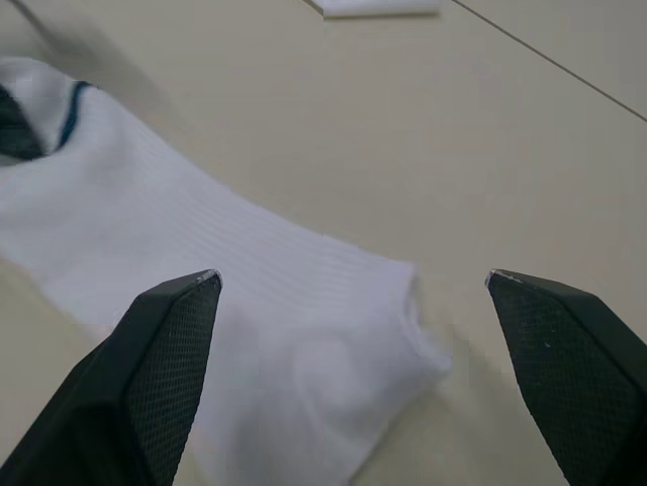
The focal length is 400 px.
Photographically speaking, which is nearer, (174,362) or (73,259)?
(174,362)

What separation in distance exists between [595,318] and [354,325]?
8.2 centimetres

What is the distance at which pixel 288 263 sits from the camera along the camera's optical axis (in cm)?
15.6

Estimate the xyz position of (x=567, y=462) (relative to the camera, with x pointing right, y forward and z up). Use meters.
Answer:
(0.044, 0.069, -0.039)

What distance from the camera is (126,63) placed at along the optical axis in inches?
8.77

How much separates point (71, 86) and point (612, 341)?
0.25 m

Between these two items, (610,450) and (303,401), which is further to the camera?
(303,401)

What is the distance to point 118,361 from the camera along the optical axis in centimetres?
6.0

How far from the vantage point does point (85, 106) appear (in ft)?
0.65

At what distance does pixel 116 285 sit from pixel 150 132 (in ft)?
0.28

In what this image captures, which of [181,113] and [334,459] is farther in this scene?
[181,113]

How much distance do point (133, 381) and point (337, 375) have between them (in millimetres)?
81

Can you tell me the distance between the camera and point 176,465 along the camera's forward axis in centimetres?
7.2

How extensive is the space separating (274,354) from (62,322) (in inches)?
3.04

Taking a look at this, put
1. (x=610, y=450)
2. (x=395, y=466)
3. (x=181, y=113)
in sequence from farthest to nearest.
(x=181, y=113)
(x=395, y=466)
(x=610, y=450)

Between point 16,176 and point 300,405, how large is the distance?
6.16 inches

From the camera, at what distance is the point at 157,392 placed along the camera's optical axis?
64 millimetres

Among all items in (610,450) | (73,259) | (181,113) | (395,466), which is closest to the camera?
(610,450)

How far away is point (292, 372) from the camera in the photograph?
12.8 centimetres

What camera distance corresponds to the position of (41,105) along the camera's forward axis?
0.631 feet

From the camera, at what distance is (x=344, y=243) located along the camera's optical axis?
0.16m

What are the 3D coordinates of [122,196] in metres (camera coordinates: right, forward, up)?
(-0.086, 0.169, 0.019)

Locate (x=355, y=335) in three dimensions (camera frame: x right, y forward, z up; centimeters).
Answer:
(1.1, 13.7, -3.3)
